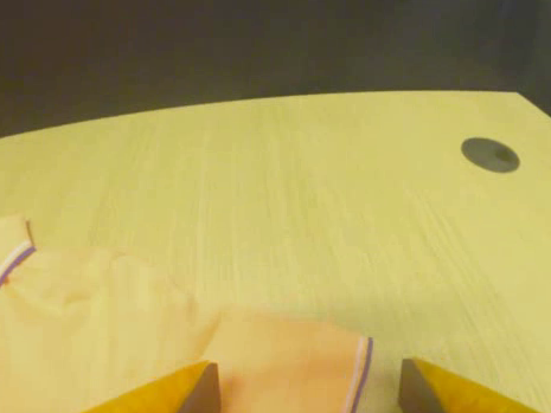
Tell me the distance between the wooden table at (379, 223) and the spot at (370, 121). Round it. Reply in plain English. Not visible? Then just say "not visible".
A string stretched from the wooden table at (379, 223) to the spot at (370, 121) would measure 14 centimeters.
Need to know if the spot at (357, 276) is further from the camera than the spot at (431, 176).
No.
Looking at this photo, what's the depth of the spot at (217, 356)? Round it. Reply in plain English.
The camera is separated from the spot at (217, 356) by 17 centimeters.
